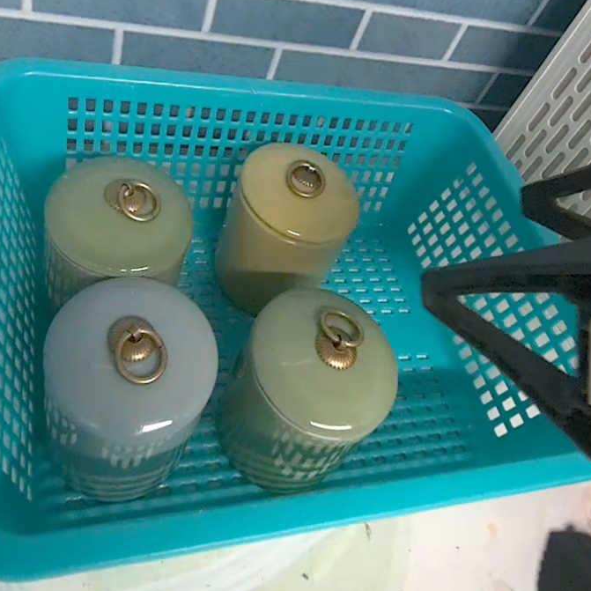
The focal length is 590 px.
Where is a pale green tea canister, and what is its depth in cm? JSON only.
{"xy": [310, 397], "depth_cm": 28.5}
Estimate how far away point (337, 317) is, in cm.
31.0
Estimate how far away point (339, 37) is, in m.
0.475
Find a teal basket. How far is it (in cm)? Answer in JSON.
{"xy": [463, 445], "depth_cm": 39.2}
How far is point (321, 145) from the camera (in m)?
0.436
